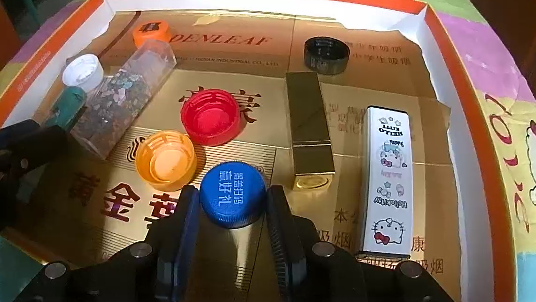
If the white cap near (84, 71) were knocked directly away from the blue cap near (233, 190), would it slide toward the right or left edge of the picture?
Left.

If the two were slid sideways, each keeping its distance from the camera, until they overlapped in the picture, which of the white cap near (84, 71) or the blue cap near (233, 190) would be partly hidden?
The white cap.

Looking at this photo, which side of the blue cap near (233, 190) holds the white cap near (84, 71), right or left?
Left.

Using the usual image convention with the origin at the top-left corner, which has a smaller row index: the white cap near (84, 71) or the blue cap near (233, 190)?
The white cap.

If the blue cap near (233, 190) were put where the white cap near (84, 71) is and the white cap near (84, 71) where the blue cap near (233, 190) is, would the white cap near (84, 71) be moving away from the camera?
No.

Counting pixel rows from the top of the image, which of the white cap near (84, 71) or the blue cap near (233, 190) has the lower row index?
The white cap.

